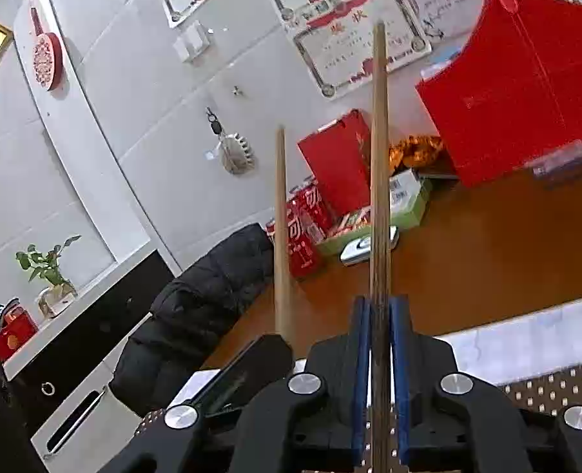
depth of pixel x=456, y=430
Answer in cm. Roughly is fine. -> ~6 cm.
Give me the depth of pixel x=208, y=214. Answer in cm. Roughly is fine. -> ~123 cm.
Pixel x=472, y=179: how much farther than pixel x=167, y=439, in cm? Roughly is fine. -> ~58 cm.
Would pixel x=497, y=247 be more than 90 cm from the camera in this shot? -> No.
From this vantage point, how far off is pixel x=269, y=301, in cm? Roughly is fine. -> ~69 cm.
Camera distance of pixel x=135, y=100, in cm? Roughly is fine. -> ~116 cm.
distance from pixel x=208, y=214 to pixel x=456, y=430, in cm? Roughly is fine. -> ~121 cm.
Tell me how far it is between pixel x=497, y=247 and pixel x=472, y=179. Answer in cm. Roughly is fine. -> ~25 cm.
